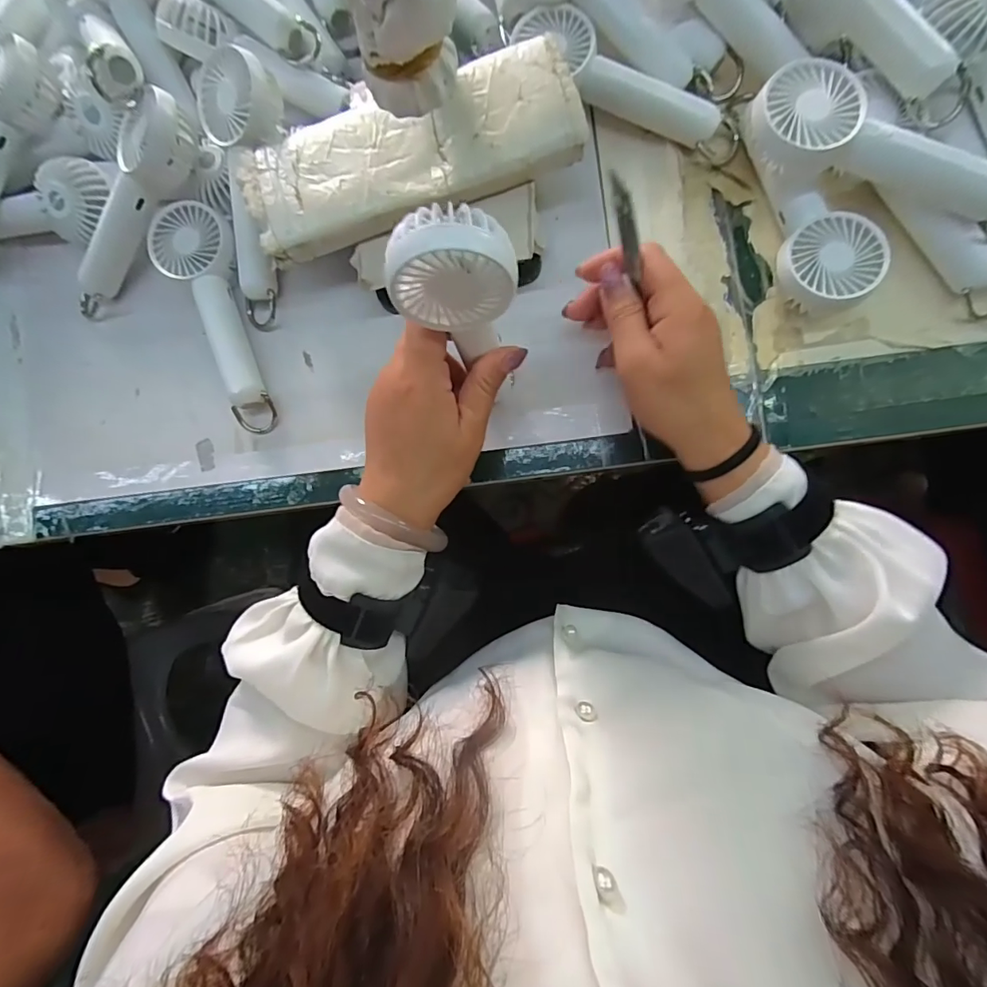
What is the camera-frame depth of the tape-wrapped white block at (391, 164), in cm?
31.5
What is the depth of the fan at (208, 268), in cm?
34.9
